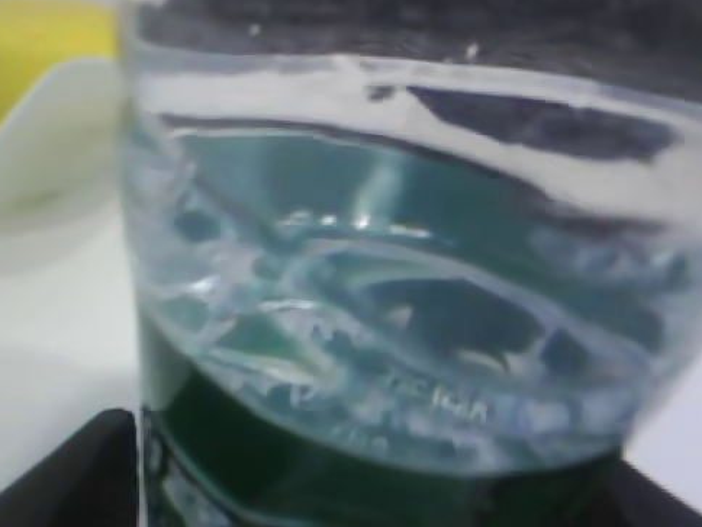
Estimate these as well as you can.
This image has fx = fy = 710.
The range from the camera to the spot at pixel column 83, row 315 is 16 cm.
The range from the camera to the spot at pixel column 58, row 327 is 16 cm.
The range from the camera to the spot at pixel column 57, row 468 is 9 cm.
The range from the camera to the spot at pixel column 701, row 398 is 18 cm.
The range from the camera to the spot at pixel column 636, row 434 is 17 cm.
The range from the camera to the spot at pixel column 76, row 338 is 16 cm.
